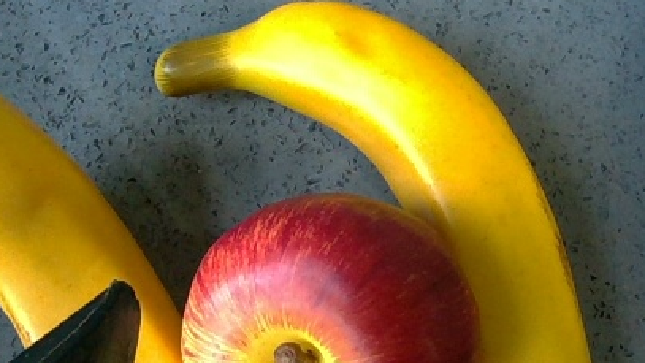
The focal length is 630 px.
If this image were projected onto a see-through screen, is the banana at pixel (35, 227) on the right or left for viewers on the projector's side? Answer: left
Shifting the gripper to the camera's right: is that moving closer to the banana? Answer: no
If this photo were rotated 180 degrees, which would then sit nearer the top edge, the banana or the apple? Answer: the apple
